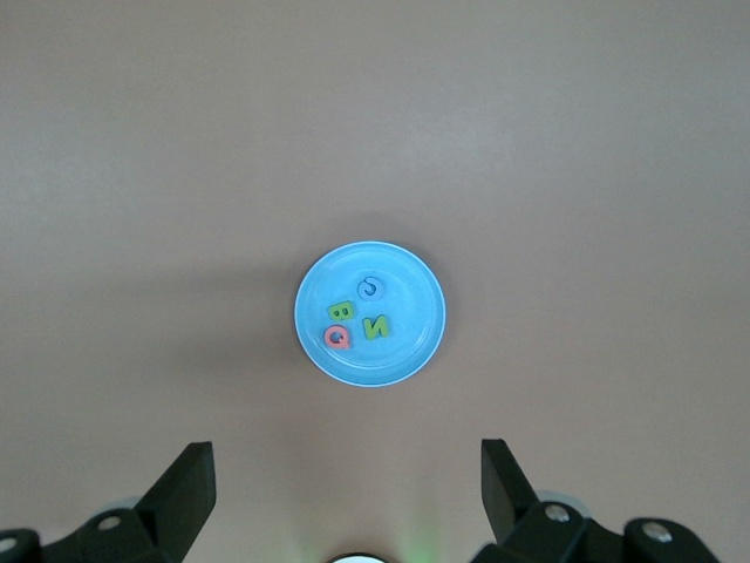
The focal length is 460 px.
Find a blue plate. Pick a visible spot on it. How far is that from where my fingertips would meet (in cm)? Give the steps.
Where the fingertips would meet: at (347, 448), depth ≈ 16.4 cm
Blue plate: at (369, 314), depth ≈ 61.6 cm
Forward = object depth − fingertip depth = 61.6 − 16.4 = 45.2 cm
Right of the fingertips ≈ 0.0 cm
Down from the fingertips ≈ -1.7 cm
Straight-line distance = √(forward² + right² + down²) = √(45.2² + 0.0² + (-1.7)²) = 45.2 cm
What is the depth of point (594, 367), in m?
0.64
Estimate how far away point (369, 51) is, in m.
0.56
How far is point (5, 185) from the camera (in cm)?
58.8
